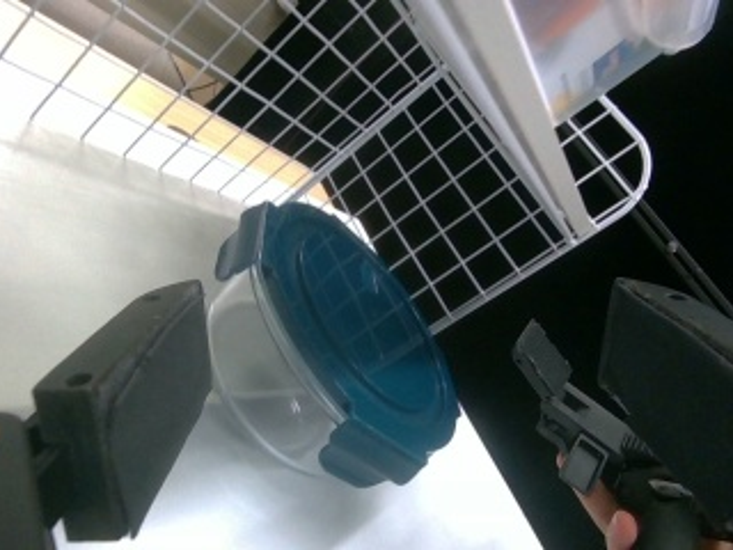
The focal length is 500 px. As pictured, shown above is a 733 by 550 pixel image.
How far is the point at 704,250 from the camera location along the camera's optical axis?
1.088m

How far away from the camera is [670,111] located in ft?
3.759

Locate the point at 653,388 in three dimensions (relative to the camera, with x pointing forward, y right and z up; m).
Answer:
(0.085, 0.049, -0.019)

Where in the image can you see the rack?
(468,193)

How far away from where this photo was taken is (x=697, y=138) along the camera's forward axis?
1120 millimetres

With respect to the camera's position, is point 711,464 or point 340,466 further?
point 340,466

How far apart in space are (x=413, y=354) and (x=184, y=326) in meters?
0.204

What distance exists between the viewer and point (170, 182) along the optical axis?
31.1 cm

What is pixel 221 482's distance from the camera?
0.222 metres

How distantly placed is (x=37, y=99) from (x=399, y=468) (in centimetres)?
25.5

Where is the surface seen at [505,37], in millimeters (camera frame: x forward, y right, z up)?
(119, 33, 57)

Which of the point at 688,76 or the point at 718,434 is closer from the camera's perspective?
the point at 718,434

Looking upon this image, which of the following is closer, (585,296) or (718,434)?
(718,434)

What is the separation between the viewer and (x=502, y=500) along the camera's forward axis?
0.471 m

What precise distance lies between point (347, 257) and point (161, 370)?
20.8 centimetres

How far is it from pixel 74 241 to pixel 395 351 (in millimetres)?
161

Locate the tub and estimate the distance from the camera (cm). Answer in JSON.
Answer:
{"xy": [328, 342], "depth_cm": 21.0}

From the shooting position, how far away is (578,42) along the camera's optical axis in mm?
160

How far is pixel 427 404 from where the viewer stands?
25.2 cm
